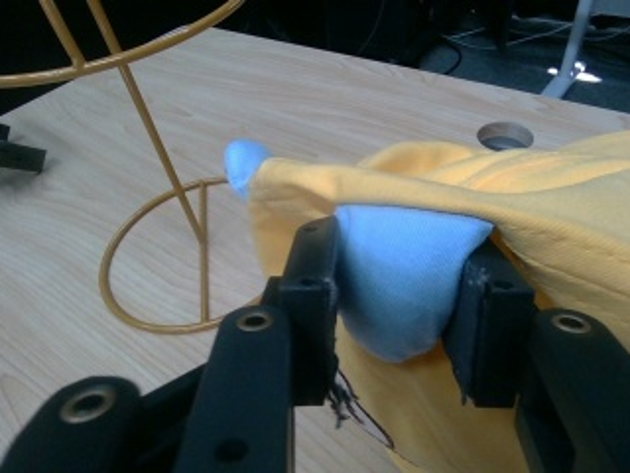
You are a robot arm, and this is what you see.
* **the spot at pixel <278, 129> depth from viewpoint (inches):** 17.5
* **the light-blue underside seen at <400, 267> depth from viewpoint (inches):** 3.7
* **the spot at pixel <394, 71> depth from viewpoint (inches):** 19.6
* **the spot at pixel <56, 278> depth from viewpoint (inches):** 13.4
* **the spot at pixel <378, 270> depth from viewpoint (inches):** 3.8
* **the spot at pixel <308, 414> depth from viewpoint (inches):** 9.4
